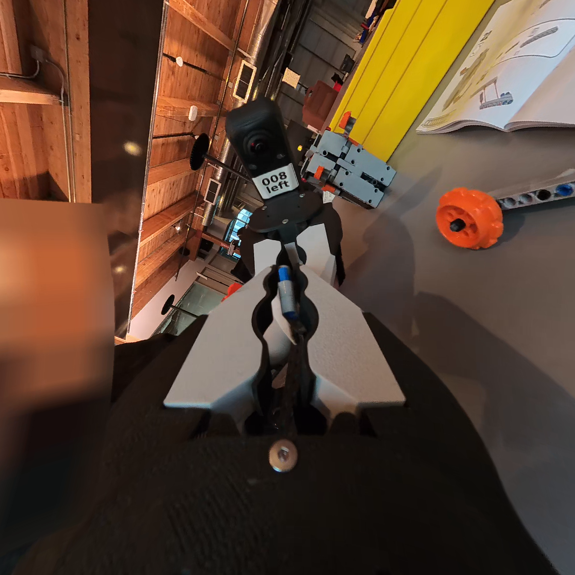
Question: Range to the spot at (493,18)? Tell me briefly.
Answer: Roughly 0.26 m.

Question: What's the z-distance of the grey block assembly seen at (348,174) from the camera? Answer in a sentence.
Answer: The camera is 0.33 m from the grey block assembly seen at (348,174).

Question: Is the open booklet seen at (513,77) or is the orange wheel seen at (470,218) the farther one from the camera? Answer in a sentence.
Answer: The open booklet is further away.

